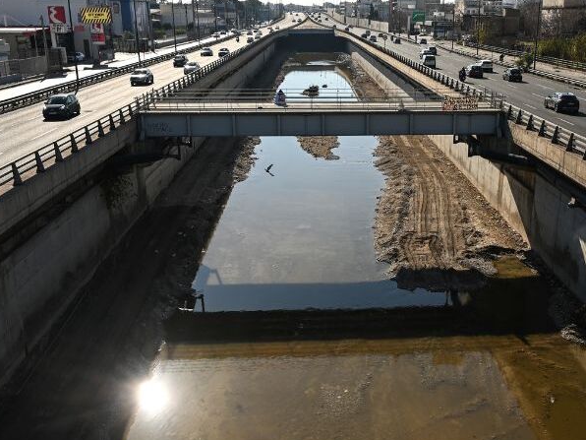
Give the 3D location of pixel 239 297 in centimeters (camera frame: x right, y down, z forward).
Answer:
(-267, 394, 3390)

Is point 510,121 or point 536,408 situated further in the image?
point 510,121

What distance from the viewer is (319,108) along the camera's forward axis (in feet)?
131

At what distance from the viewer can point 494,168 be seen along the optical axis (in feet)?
148

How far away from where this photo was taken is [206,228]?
147ft

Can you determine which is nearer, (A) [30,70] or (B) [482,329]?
(B) [482,329]

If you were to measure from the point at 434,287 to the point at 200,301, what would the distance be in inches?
467

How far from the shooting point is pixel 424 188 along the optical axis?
5056cm

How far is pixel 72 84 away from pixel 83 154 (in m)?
39.2

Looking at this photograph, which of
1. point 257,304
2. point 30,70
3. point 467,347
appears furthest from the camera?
point 30,70

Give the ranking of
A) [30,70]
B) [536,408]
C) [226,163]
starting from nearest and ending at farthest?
[536,408], [226,163], [30,70]

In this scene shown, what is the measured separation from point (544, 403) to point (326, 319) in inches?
430

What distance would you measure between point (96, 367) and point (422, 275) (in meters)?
16.9

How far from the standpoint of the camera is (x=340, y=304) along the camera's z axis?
106 ft

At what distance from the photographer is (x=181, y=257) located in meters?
38.9

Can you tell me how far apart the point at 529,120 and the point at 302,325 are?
17.5 m

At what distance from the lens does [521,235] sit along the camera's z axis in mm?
39453

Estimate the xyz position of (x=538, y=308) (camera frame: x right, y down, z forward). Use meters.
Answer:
(11.82, 4.26, 30.93)

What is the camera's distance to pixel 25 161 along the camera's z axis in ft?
102

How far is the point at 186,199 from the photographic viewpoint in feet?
166

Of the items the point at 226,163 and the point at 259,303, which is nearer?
the point at 259,303

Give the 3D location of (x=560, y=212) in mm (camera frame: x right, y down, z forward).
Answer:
(13858, -424, 33262)

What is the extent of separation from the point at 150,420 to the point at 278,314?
9660 millimetres
